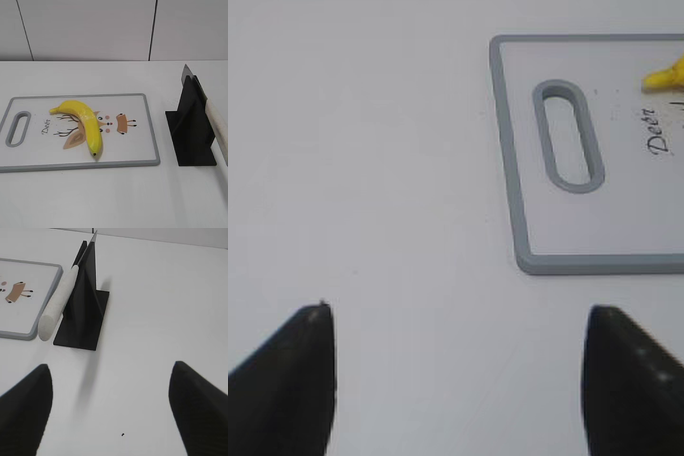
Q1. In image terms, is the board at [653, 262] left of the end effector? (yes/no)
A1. no

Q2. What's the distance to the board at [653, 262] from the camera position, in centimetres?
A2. 39.6 cm

